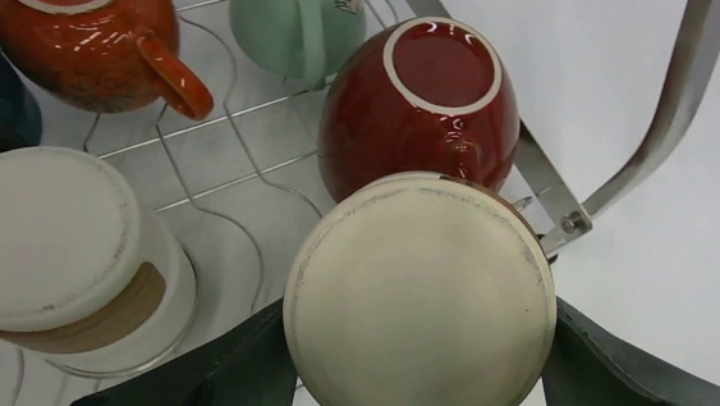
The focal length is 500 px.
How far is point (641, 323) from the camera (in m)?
0.352
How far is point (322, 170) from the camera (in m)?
0.274
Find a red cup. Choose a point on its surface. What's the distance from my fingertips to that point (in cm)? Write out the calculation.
Where the fingertips would meet: at (419, 310), depth: about 14.9 cm
Red cup: at (422, 100), depth: about 21.7 cm
Ahead = object depth - fingertip depth = 21.7 - 14.9 = 6.8 cm
Right of the fingertips: about 0.2 cm
Down from the fingertips: about -8.2 cm
Distance = sqrt(ahead^2 + right^2 + down^2) = sqrt(6.8^2 + 0.2^2 + (-8.2)^2) = 10.7 cm
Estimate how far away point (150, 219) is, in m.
0.182
